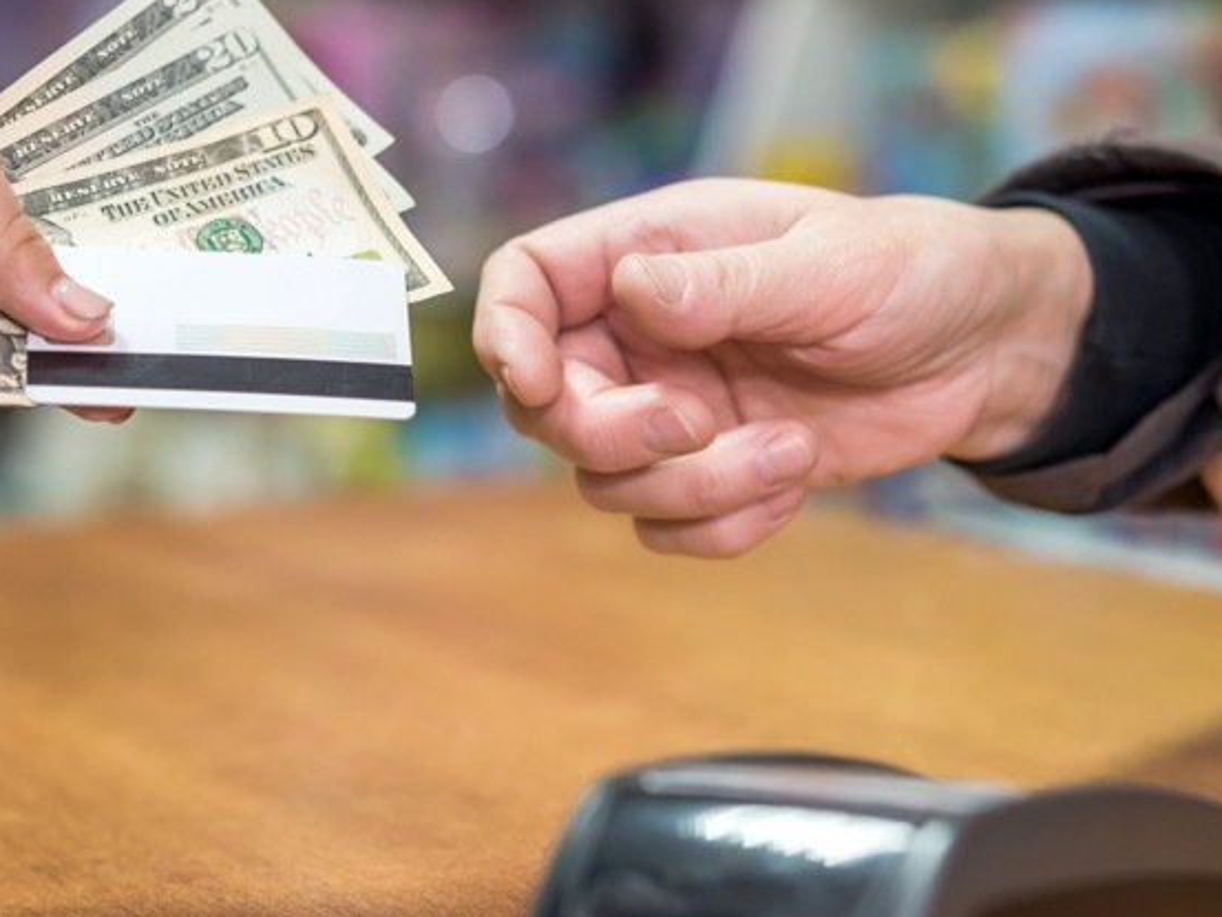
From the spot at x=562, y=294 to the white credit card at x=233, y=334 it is 10.4 centimetres.
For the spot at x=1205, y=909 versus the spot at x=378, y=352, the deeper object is the spot at x=378, y=352.
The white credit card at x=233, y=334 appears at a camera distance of 93.3 centimetres.
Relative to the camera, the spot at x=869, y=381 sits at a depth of 103.0 centimetres.
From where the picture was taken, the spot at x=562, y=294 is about 100.0 centimetres away.
